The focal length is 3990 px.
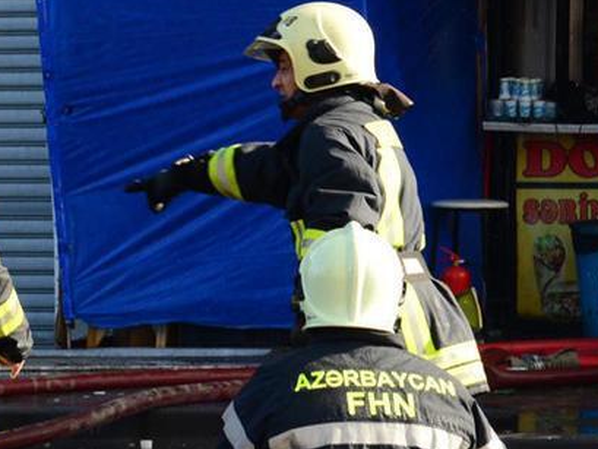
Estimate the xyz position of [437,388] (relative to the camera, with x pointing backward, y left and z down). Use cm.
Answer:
(-865, -30, 35)

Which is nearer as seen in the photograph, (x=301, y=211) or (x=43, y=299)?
(x=301, y=211)

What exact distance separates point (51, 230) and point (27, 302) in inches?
18.5

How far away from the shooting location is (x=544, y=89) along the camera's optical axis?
81.3 ft

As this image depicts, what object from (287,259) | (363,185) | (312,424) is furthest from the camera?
(287,259)

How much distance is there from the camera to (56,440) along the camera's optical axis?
1894 centimetres

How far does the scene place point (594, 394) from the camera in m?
20.7

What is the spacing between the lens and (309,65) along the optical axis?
461 inches

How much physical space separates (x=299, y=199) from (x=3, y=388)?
30.8ft

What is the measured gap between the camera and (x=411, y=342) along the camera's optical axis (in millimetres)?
11039

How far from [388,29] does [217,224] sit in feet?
4.97

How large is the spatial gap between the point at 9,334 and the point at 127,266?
1285cm

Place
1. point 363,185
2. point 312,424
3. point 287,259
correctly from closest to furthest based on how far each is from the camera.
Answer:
point 312,424, point 363,185, point 287,259

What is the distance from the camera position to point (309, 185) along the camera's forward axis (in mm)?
11118

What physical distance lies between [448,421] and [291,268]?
47.6 feet

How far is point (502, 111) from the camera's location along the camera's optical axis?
2421 cm

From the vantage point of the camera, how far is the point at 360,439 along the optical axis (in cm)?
837

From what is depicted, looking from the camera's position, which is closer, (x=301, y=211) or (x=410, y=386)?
(x=410, y=386)

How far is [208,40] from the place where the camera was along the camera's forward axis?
74.2 ft

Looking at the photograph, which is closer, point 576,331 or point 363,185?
point 363,185

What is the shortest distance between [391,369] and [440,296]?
283 centimetres

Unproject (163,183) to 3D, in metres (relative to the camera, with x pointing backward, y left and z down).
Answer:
(-12.32, 0.42, -0.13)

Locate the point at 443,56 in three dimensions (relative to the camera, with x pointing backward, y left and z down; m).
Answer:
(-24.05, -0.87, -1.01)
